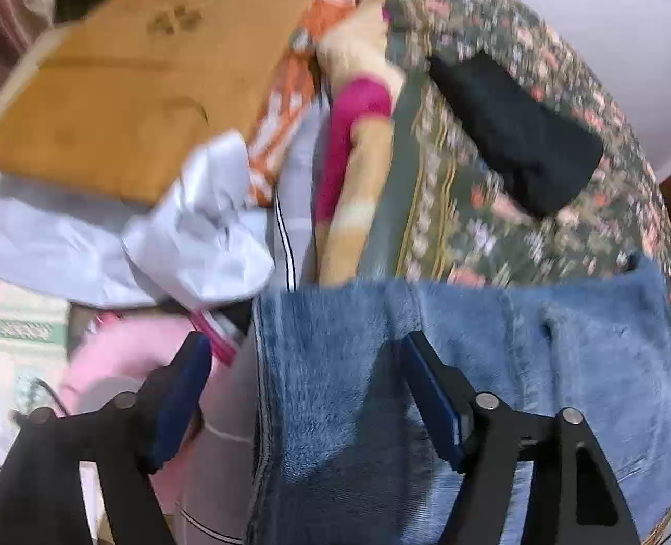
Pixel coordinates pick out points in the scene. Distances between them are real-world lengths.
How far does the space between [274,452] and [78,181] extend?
25.8 centimetres

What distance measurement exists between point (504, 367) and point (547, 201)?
208mm

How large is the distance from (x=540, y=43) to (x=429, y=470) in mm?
706

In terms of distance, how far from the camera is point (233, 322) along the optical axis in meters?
0.25

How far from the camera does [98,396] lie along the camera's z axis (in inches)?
5.70

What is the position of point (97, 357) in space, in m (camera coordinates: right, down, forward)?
(-0.203, 0.078, 0.213)

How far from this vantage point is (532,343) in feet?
0.44

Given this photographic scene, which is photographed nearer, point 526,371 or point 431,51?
point 526,371

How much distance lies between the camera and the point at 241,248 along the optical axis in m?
0.25

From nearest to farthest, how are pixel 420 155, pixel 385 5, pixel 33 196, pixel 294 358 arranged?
1. pixel 294 358
2. pixel 420 155
3. pixel 33 196
4. pixel 385 5

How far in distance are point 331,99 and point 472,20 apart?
14.81 inches

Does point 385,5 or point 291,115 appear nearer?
point 291,115

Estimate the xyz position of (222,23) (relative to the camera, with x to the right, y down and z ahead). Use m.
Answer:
(-0.138, -0.318, 0.297)

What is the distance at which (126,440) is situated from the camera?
0.05 meters

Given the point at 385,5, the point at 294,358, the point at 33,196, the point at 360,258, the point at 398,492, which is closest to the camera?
the point at 398,492

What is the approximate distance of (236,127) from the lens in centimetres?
25.4

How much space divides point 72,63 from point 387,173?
394 millimetres

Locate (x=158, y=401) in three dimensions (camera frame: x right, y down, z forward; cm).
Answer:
(-4.2, 3.3, 6.5)

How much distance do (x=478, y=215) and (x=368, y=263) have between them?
0.13 meters

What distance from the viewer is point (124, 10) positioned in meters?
0.27

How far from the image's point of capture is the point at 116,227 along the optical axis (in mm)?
272

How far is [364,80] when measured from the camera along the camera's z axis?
0.26 metres

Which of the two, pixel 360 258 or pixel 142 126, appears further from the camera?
pixel 142 126
